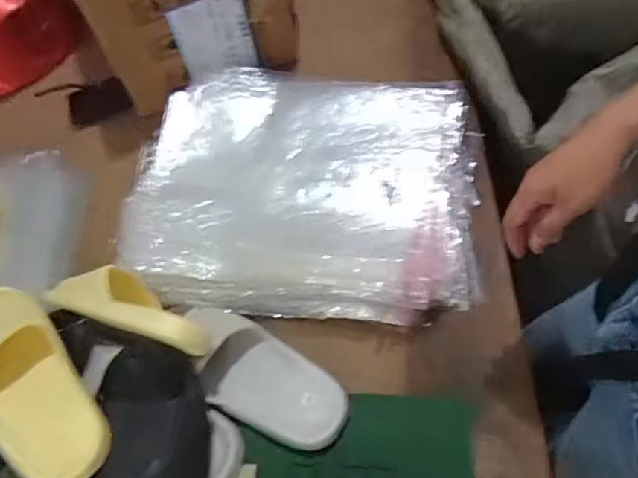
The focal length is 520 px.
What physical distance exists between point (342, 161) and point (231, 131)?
16.5 cm

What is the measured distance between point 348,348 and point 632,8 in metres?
0.676

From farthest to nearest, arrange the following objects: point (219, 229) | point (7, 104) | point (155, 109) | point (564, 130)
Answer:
point (7, 104)
point (155, 109)
point (564, 130)
point (219, 229)

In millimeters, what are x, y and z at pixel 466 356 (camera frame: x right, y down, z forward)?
(175, 139, 606)

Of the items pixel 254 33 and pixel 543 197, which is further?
pixel 254 33

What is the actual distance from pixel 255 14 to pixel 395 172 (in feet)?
1.045

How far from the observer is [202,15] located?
0.715 metres

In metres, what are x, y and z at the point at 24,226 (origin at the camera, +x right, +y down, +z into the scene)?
(-0.426, -0.018, 0.755)

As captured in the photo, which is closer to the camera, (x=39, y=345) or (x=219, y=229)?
(x=39, y=345)

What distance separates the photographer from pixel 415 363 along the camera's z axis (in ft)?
1.985

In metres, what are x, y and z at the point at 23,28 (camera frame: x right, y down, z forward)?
(-0.461, -0.329, 0.817)

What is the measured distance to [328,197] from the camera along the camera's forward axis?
66.7cm

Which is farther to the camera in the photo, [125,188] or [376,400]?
[125,188]

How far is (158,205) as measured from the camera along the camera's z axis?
26.20 inches

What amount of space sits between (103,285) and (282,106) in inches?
13.51

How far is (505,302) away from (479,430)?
0.537 feet

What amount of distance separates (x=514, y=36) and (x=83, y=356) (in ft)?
2.548

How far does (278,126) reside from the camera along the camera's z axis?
0.732 meters

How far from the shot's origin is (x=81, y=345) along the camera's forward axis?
0.571 meters

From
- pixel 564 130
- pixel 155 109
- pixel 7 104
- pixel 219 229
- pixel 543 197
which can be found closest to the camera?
pixel 543 197

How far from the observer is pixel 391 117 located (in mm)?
697

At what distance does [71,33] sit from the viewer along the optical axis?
0.841 m

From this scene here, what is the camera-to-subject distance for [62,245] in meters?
0.776
